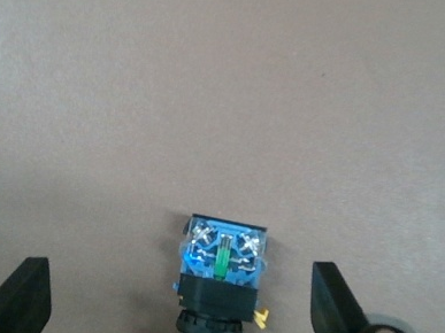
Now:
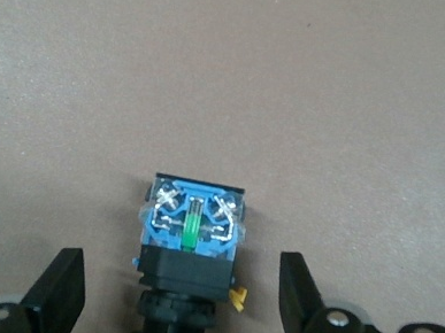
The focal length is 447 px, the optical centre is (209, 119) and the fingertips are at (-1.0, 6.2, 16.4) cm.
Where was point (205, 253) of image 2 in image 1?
[233, 281]
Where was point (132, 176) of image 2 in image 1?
[170, 209]
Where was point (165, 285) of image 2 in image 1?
[201, 308]
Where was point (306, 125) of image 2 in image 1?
[320, 165]
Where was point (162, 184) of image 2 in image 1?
[197, 222]
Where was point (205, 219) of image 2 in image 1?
[233, 253]
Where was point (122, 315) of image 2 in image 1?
[163, 330]
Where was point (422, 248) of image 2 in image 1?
[421, 274]
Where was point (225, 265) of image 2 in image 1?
[251, 292]
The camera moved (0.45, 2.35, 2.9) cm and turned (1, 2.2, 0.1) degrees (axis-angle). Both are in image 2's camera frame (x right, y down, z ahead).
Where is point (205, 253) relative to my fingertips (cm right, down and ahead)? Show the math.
Match in image 1: (233, 281)
Lens distortion: small
Corrected for the turn = (233, 281) rotated by (-1, -2.2, -0.1) degrees = (216, 290)
Shift in y = 290 - 253 = 37 px
Pixels from centre = 290 - 119 = 171 px
Depth = (focal length · move down - pixels from centre · move ahead) / shift = (447 · 2.35 - 171 · 2.9) / 37 = (1050.45 - 495.9) / 37 = 554.55 / 37 = 15.0 cm
Right of the camera = (x - centre x) · depth / focal length = (205 - 209) · 15.0 / 447 = -0.1 cm
Down from the camera = (y - centre y) · depth / focal length = (253 - 119) · 15.0 / 447 = 4.5 cm
Offset = (right, down, depth) - fingertips = (-0.1, 4.5, 15.0) - (-1.0, 6.2, 16.4) = (0.9, -1.7, -1.4) cm
Would closing now pinch that exact spot? no
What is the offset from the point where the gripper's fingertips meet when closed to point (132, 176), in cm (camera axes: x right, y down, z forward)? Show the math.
Match in image 1: (170, 209)
Lens distortion: small
Corrected for the turn = (170, 209) rotated by (-1, -2.2, -0.1) degrees = (153, 218)
Shift in y = 218 - 176 = 42 px
Pixels from centre = 218 - 119 = 99 px
Depth = (focal length · move down - pixels from centre · move ahead) / shift = (447 · 2.35 - 99 · 2.9) / 42 = (1050.45 - 287.1) / 42 = 763.35 / 42 = 18.2 cm
Right of the camera = (x - centre x) · depth / focal length = (132 - 209) · 18.2 / 447 = -3.1 cm
Down from the camera = (y - centre y) · depth / focal length = (176 - 119) · 18.2 / 447 = 2.3 cm
Offset = (right, down, depth) - fingertips = (-3.1, 2.3, 18.2) - (-1.0, 6.2, 16.4) = (-2.1, -3.9, 1.8) cm
Would closing now pinch that exact spot? no
